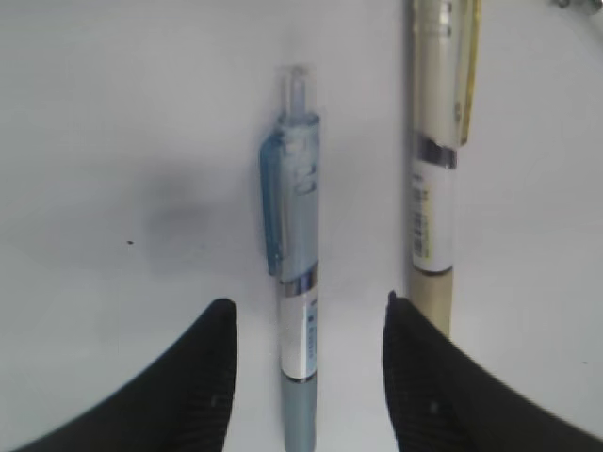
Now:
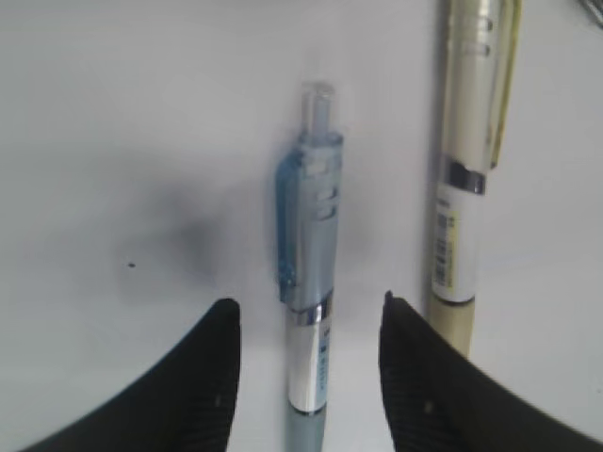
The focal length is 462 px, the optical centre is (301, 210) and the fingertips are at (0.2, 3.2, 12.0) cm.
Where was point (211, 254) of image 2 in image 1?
[206, 232]
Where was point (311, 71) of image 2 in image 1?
[288, 57]
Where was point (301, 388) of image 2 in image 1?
[292, 356]
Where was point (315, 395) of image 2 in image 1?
[305, 363]
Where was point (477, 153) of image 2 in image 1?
[446, 129]
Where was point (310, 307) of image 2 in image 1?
[297, 278]
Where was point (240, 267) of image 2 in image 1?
[232, 244]
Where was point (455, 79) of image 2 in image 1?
[422, 60]
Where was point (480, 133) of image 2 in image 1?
[448, 110]
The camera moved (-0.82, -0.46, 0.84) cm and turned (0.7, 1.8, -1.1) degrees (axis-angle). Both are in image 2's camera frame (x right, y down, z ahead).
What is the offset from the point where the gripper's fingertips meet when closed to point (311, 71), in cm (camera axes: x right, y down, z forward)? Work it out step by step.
In image 1: (288, 57)
Lens distortion: small
Corrected for the turn = (288, 57) rotated by (-0.7, -1.8, 1.1) degrees = (276, 63)
Shift in x = 276 - 311 = -35 px
Pixels from centre = 276 - 301 = -25 px
Depth = (focal length * move right - pixels from centre * move ahead) / shift = (462 * (-0.82) - (-25) * 0.84) / (-35) = (-378.84 - (-21)) / (-35) = -357.84 / (-35) = 10.2 cm
Right of the camera = (x - centre x) * depth / focal length = (311 - 301) * 10.2 / 462 = 0.2 cm
Down from the camera = (y - centre y) * depth / focal length = (71 - 210) * 10.2 / 462 = -3.1 cm
From the fingertips = (right, down, depth) - fingertips = (0.2, -3.1, 10.2) - (0.2, 3.2, 12.0) = (0.0, -6.3, -1.8) cm
Between the fingers? no
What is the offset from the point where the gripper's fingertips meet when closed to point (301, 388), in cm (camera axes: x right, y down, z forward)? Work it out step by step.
In image 1: (292, 356)
Lens distortion: small
Corrected for the turn = (292, 356) rotated by (-0.7, -1.8, 1.1) degrees = (275, 362)
Shift in x = 275 - 301 = -26 px
Pixels from centre = 275 - 301 = -26 px
Depth = (focal length * move right - pixels from centre * move ahead) / shift = (462 * (-0.82) - (-26) * 0.84) / (-26) = (-378.84 - (-21.84)) / (-26) = -357 / (-26) = 13.7 cm
Right of the camera = (x - centre x) * depth / focal length = (301 - 301) * 13.7 / 462 = 0.0 cm
Down from the camera = (y - centre y) * depth / focal length = (388 - 210) * 13.7 / 462 = 5.3 cm
From the fingertips = (right, down, depth) - fingertips = (0.0, 5.3, 13.7) - (0.2, 3.2, 12.0) = (-0.2, 2.1, 1.7) cm
Between the fingers? no
